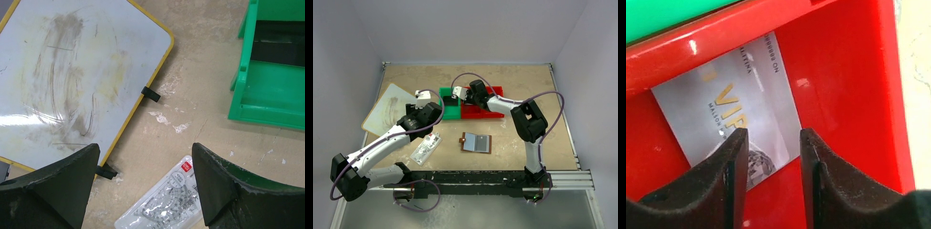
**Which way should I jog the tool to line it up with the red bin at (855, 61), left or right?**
Right.

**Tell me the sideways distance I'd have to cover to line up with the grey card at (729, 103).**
0.02m left.

